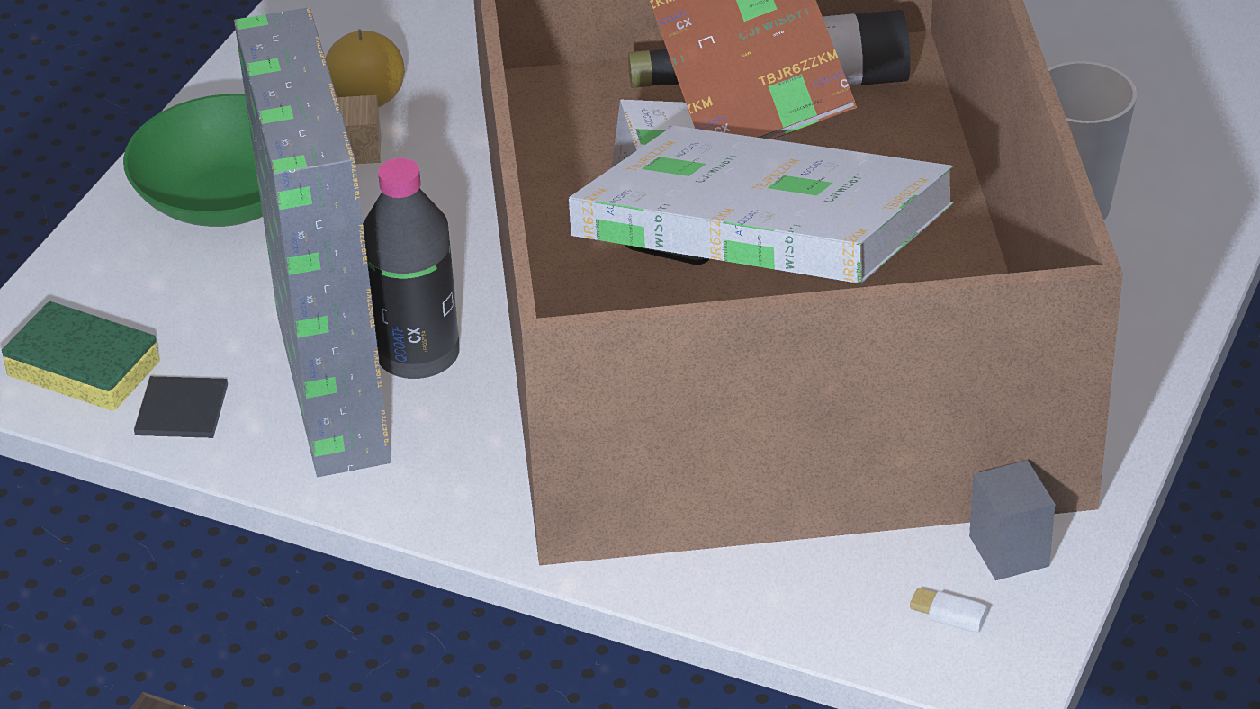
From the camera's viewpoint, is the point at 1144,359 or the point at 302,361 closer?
the point at 302,361

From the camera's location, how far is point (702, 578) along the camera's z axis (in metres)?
2.059

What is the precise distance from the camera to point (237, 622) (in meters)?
2.949

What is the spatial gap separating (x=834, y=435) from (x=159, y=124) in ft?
2.289

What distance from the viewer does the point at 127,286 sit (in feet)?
7.602

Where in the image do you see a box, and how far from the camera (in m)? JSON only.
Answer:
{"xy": [314, 239], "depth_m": 2.005}

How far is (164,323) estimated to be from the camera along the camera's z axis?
2282 millimetres

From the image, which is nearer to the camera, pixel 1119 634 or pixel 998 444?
pixel 998 444

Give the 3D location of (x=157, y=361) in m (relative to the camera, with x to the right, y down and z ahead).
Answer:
(-0.359, 0.005, 2.243)

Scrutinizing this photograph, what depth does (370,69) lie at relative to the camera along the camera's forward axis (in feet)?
7.996

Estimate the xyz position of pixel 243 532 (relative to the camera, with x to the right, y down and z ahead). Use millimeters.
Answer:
(-399, 184, 3044)

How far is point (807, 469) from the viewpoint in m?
2.040

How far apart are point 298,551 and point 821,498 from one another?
3.528 ft

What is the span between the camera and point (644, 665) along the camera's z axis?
288.8cm

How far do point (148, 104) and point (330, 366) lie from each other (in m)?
1.599

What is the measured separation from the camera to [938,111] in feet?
8.035

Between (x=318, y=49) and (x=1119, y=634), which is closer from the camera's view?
(x=318, y=49)

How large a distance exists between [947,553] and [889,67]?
1.747ft
